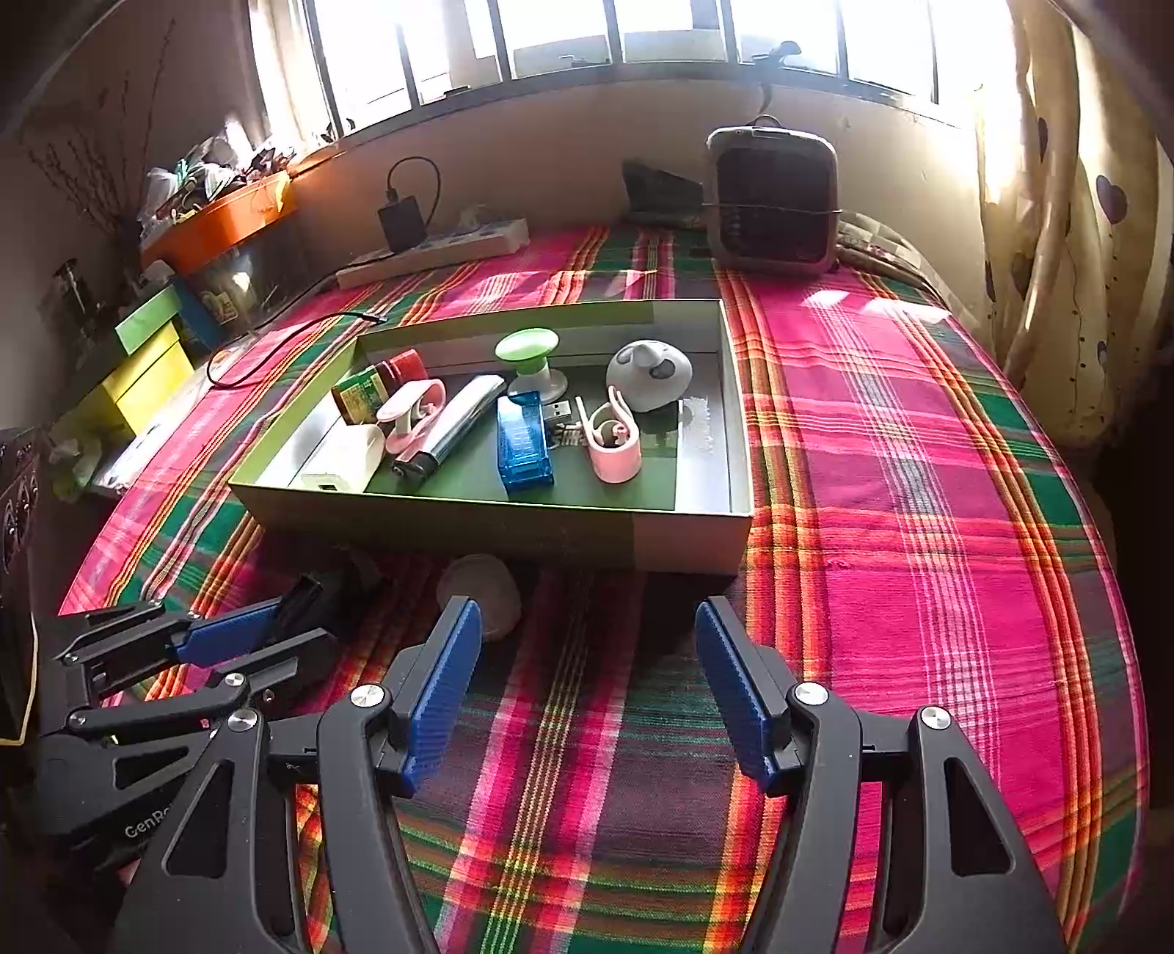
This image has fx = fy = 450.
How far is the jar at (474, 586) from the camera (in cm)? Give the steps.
True size ≈ 3.2 cm
Opposite edges: (448, 565), (519, 622)
Size in the image = √((519 − 448)² + (622 − 565)²) = 91 px
Distance = focal length × true size ÷ size in the image = 450 × 3.2 ÷ 91 = 15.8 cm
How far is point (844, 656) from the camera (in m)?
0.126
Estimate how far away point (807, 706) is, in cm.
7.0
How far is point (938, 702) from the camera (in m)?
0.106
